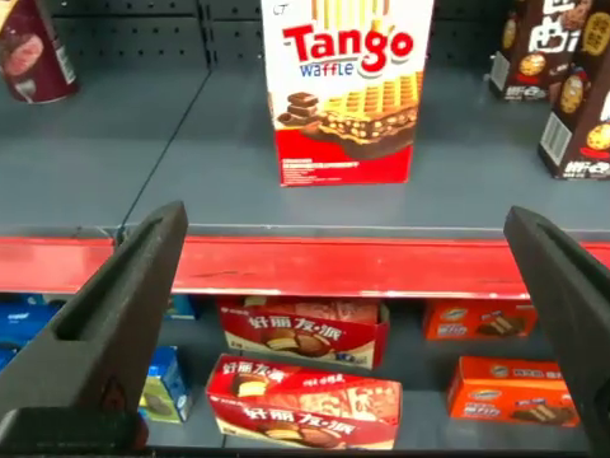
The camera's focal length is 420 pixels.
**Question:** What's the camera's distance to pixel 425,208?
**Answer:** 12.3 in, roughly.

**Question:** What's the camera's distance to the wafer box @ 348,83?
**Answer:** 11.4 in, roughly.

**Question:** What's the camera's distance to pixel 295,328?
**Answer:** 25.0 in, roughly.

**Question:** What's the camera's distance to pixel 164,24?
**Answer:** 19.1 in, roughly.

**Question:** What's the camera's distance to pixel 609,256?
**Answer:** 10.7 in, roughly.

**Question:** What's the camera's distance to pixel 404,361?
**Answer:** 26.3 in, roughly.

